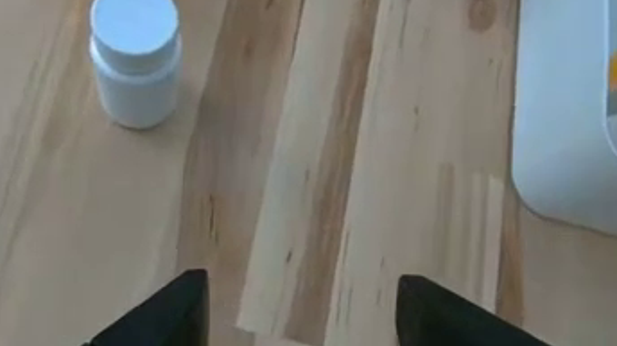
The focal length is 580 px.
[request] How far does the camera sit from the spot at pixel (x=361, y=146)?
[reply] About 0.324 meters
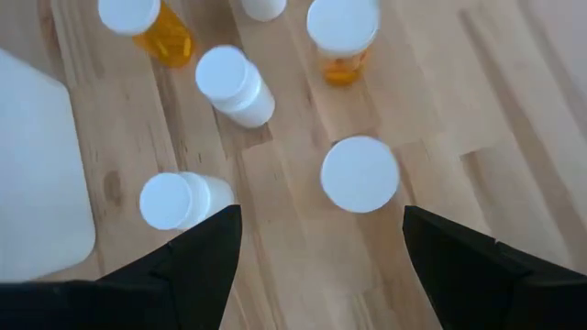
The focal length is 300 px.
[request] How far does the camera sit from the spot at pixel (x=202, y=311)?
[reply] About 0.072 meters
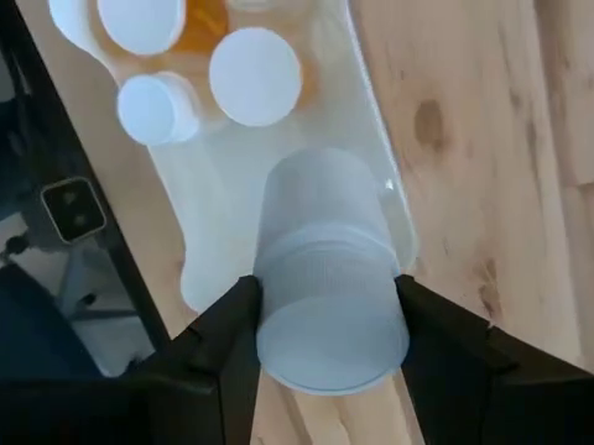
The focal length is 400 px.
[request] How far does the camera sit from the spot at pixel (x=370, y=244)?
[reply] About 0.103 meters
